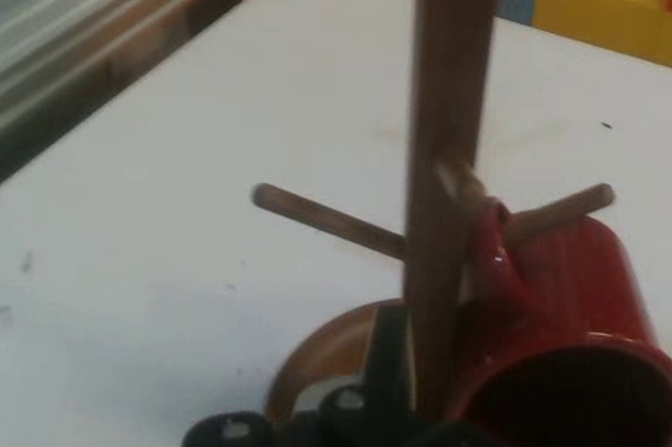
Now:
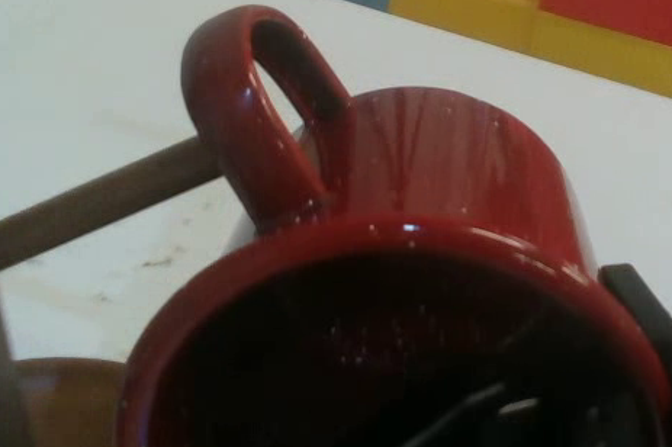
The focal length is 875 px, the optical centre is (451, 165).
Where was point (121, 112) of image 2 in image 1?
[388, 128]
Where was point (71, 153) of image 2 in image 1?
[364, 160]
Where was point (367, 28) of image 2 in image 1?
[547, 52]
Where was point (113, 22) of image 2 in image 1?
[364, 55]
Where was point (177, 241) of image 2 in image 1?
hidden
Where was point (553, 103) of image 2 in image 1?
out of view
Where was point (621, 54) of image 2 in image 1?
out of view
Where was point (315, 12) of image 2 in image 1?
[506, 39]
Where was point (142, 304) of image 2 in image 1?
hidden
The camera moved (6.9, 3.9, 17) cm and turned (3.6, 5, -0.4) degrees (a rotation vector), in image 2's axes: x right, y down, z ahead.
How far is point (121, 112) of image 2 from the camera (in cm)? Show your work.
Match in image 1: (388, 128)
Lens distortion: small
With the camera's turn undone = (388, 128) rotated by (-3.6, -5, 0.4) degrees = (311, 182)
Disparity in x = 311 − 121 = 190 px
Pixels from centre = 311 − 451 = -140 px
Depth = (focal length × move right − pixels from centre × move ahead) / disparity = (875 × 6.9 − (-140) × 17) / 190 = (6037.5 − (-2380)) / 190 = 8417.5 / 190 = 44.3 cm
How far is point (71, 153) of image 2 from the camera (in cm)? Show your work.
Match in image 1: (364, 160)
Lens distortion: small
With the camera's turn undone = (364, 160) rotated by (-3.6, -5, 0.4) degrees = (286, 214)
Disparity in x = 286 − 71 = 215 px
Pixels from centre = 286 − 451 = -165 px
Depth = (focal length × move right − pixels from centre × move ahead) / disparity = (875 × 6.9 − (-165) × 17) / 215 = (6037.5 − (-2805)) / 215 = 8842.5 / 215 = 41.1 cm
